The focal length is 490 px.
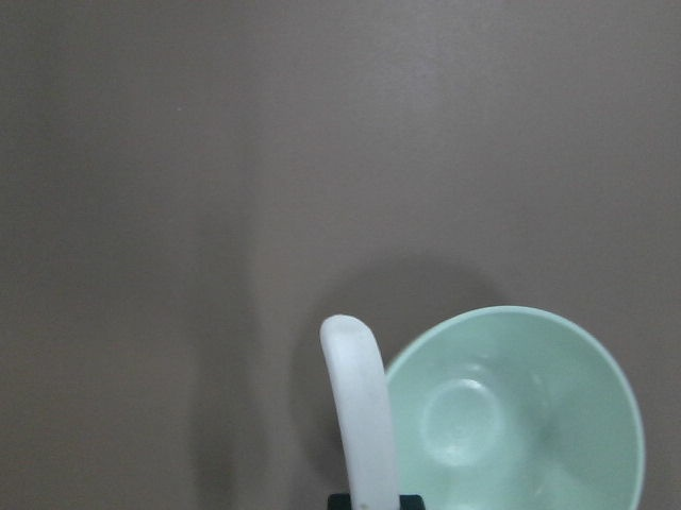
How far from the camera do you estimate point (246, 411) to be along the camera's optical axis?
25.2cm

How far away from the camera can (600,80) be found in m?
0.314

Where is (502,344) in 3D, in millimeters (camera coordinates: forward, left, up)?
(247, -81, -43)

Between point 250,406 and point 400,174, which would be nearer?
point 250,406

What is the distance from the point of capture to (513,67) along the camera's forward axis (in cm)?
30.1

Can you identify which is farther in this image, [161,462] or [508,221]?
[508,221]

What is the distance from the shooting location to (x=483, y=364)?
0.255m

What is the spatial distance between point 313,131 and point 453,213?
93 millimetres

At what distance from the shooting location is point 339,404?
141 millimetres

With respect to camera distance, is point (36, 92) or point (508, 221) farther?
point (508, 221)

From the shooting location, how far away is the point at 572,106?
0.308m

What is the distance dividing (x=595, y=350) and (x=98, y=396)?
241 mm

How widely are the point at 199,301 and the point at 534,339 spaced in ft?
0.553

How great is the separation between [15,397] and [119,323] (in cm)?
5.8

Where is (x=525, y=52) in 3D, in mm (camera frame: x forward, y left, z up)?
(303, -113, 126)

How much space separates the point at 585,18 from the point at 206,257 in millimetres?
280

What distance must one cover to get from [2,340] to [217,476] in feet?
0.404

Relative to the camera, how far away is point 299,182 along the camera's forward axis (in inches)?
10.68

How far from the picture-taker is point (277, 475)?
25.1cm

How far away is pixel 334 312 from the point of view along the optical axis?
10.48 inches

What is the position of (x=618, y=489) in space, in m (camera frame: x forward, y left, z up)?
(0.233, -0.132, -0.110)
